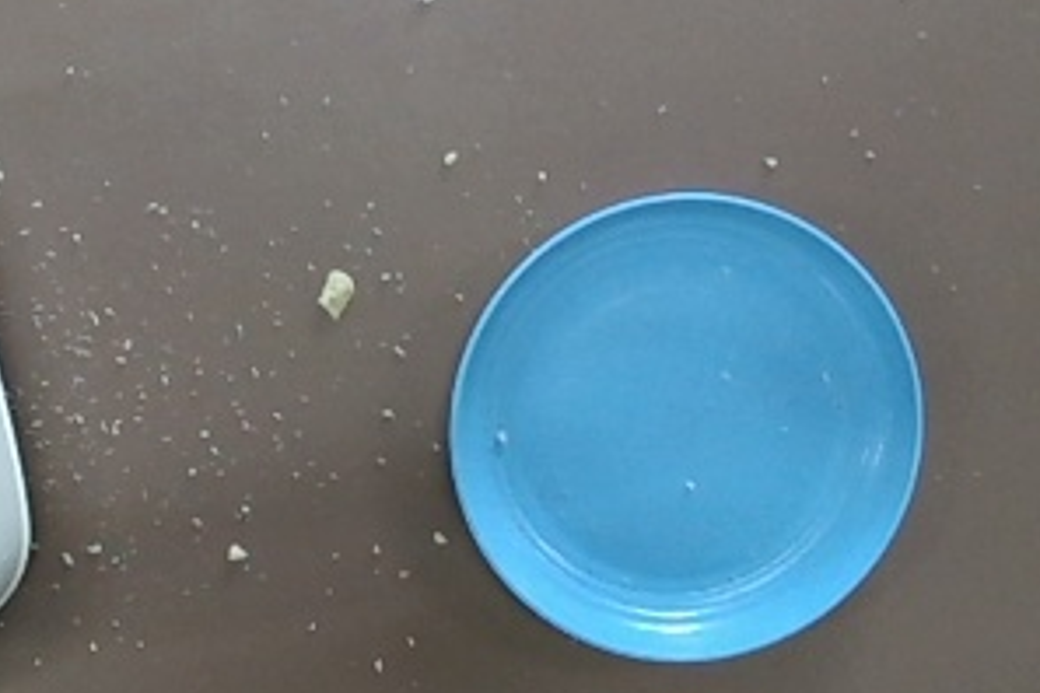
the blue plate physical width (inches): 7.7
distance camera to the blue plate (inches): 22.8
